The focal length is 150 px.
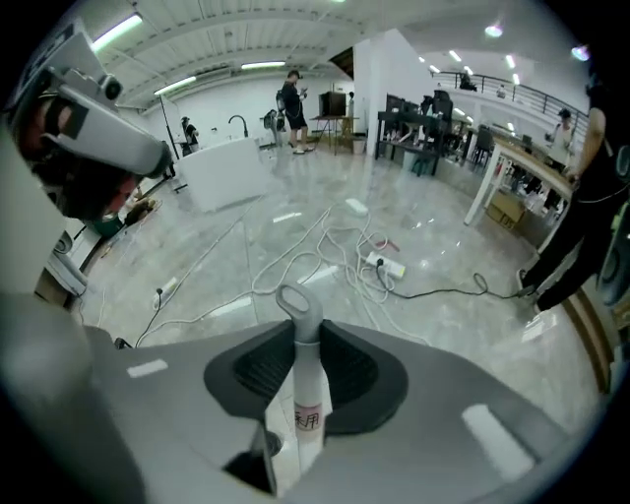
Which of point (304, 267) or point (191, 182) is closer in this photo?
point (304, 267)

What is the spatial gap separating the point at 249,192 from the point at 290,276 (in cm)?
113.9

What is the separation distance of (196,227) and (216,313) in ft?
3.09

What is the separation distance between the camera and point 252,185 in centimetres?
140.8

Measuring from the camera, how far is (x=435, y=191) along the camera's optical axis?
1408 mm

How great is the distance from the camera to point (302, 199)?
1.33 meters

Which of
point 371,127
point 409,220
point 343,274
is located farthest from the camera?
point 371,127

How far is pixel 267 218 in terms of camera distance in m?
1.14

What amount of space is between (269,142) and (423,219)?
553.2 centimetres

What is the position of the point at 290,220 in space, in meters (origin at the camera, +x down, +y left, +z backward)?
(-0.210, 0.147, -1.090)

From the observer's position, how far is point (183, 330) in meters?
0.54

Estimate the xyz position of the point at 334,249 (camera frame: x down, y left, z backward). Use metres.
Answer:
(0.003, -0.138, -0.854)

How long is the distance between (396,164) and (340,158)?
1.00 meters

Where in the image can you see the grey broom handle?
(299,307)

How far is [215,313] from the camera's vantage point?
611 millimetres

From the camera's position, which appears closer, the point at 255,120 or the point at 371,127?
the point at 371,127

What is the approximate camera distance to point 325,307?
616 millimetres

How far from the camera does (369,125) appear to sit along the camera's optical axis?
94.32 inches
